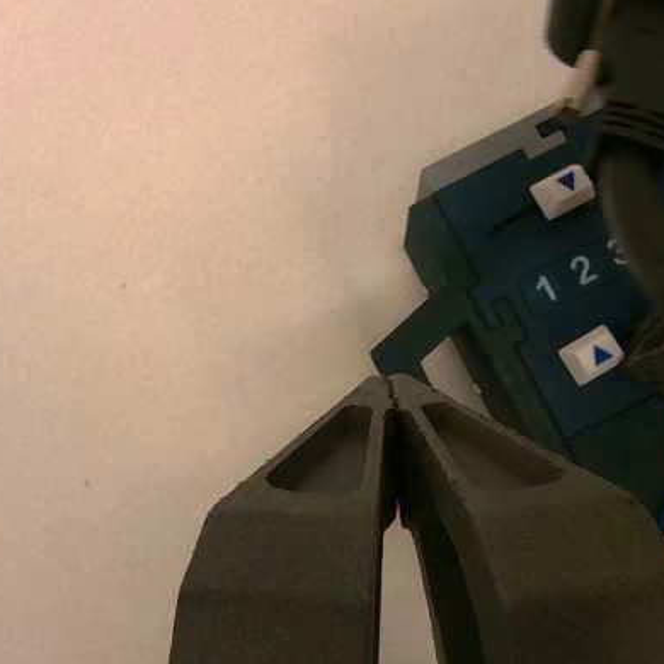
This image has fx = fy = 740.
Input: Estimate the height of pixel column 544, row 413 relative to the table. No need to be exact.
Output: It's 0.09 metres up.
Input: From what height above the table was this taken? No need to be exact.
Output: The camera is at 0.35 metres.
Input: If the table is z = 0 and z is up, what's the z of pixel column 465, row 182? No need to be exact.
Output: Its height is 0.09 metres.
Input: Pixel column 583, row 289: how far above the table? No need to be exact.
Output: It's 0.09 metres up.
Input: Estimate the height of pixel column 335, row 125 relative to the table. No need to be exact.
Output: Its height is 0.00 metres.
